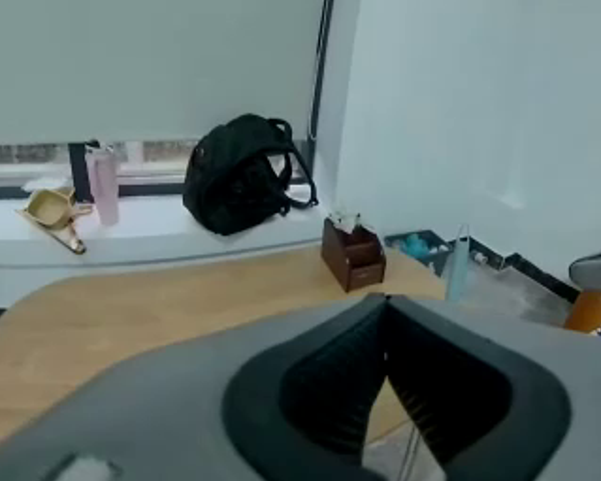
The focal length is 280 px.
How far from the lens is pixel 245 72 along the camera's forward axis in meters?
0.94

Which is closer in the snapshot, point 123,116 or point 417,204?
point 123,116

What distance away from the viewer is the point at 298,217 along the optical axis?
1090 mm

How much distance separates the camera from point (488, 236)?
144.7 centimetres

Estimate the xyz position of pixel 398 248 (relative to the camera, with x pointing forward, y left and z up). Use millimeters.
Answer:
(1125, -389, -41)

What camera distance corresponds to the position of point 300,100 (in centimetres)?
106.3

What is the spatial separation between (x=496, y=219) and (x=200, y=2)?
1751 millimetres

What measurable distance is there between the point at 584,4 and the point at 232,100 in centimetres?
169.7

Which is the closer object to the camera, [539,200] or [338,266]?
[338,266]

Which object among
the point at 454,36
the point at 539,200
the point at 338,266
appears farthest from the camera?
the point at 539,200

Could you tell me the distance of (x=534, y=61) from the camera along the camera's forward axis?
934 mm

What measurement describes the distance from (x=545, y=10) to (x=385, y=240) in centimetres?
146.5

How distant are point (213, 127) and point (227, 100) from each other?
10.9 centimetres

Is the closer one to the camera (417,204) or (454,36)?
(454,36)

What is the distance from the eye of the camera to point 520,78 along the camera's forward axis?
1045 millimetres

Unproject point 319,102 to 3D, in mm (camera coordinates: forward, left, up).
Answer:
(1085, -58, 558)

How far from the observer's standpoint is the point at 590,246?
38.03 inches

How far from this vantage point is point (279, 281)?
691 millimetres

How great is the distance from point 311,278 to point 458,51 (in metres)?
1.07

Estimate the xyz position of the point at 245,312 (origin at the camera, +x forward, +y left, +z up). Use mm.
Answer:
(610, 111, -145)

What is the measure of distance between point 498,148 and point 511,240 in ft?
1.79

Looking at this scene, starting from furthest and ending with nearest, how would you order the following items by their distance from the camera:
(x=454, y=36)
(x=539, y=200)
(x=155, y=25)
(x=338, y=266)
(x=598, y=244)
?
(x=539, y=200) > (x=598, y=244) > (x=454, y=36) > (x=155, y=25) > (x=338, y=266)

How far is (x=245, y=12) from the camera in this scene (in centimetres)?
81.9
